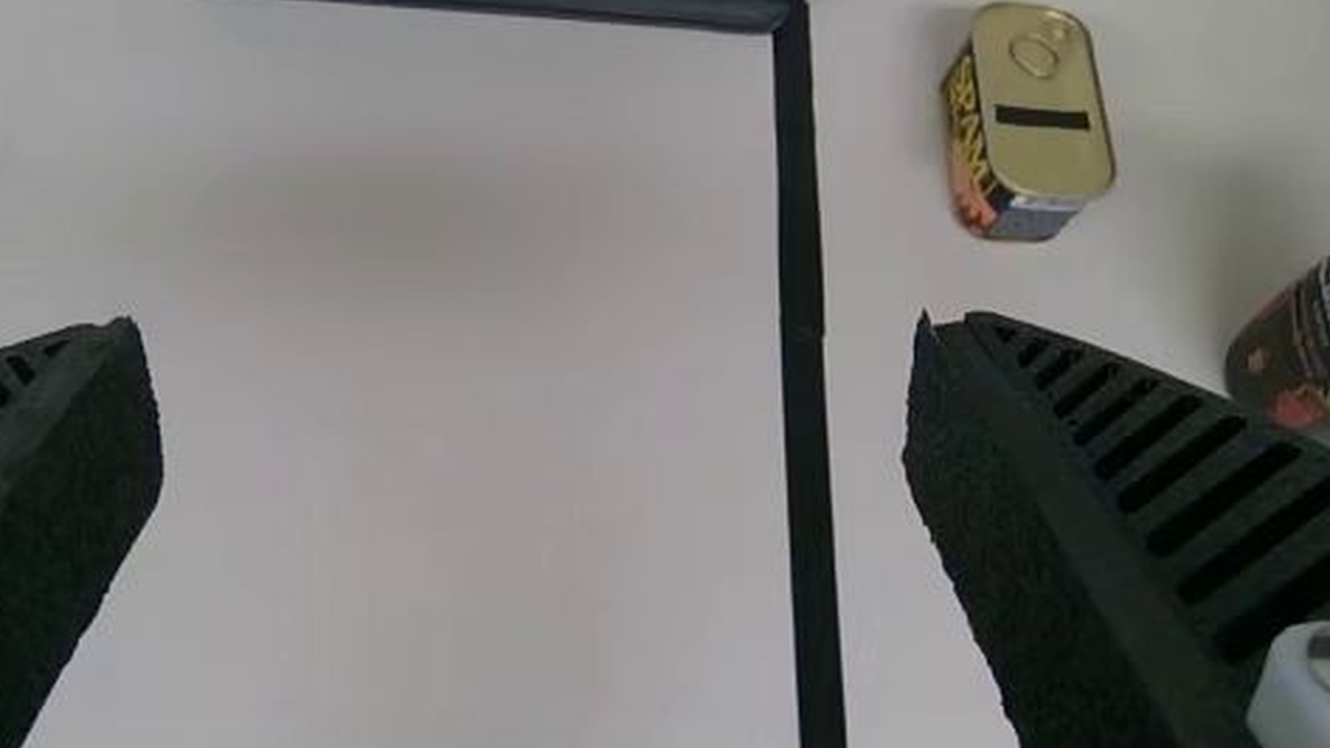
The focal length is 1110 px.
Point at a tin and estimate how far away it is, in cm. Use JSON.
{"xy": [1033, 158], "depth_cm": 46.5}
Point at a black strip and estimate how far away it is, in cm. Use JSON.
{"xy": [794, 97], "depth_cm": 52.6}
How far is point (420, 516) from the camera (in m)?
0.43
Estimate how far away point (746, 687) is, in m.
0.41
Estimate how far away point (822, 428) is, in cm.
45.7
